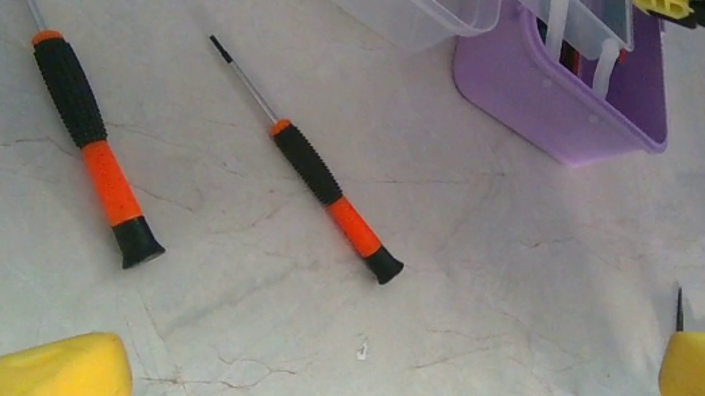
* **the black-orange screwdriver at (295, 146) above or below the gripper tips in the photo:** Above.
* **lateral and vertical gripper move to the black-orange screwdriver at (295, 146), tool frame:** Left 4.6 cm / down 3.1 cm.
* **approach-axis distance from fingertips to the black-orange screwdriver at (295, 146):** 16.2 cm.
